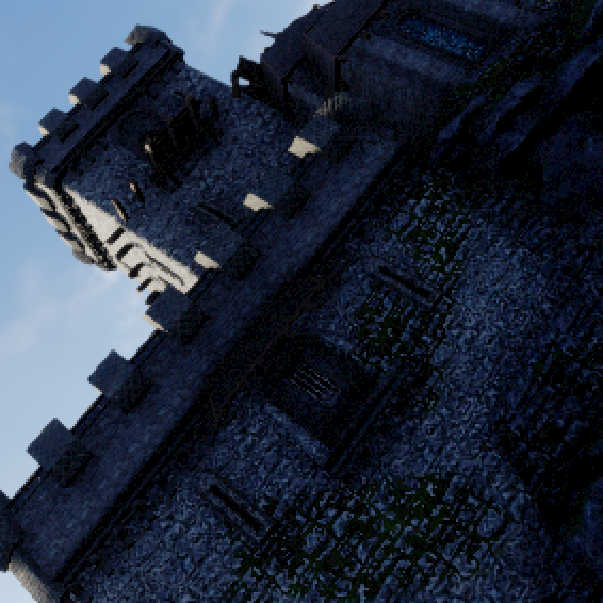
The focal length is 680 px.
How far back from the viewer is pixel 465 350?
76.9 ft

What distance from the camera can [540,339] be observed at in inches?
913

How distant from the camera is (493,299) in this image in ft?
79.0

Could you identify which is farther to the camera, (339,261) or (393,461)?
(339,261)

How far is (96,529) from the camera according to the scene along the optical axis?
2125 cm

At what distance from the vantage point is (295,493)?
71.8 feet

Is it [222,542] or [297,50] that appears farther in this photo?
[297,50]

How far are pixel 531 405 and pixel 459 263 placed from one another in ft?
17.0

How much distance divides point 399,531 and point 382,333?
608 cm

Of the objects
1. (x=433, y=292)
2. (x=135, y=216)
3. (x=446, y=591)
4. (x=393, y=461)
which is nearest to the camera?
(x=446, y=591)

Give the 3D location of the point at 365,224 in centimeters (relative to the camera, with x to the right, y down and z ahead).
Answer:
(214, -289, 2549)

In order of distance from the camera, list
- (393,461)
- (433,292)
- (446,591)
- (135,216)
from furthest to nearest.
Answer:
(135,216) → (433,292) → (393,461) → (446,591)

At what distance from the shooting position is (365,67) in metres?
28.4

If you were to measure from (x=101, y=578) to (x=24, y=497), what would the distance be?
354cm

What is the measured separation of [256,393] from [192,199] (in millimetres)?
13007

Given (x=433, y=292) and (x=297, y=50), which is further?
(x=297, y=50)

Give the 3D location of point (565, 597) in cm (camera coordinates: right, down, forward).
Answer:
(659, 757, 2032)

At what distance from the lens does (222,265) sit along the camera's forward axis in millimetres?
24098

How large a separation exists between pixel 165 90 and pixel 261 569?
25279mm

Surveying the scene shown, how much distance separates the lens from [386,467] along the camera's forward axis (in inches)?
869

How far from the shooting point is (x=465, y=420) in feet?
74.0

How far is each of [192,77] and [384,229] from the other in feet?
55.7

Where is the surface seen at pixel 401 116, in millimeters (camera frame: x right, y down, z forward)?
(4067, -7999, 29694)
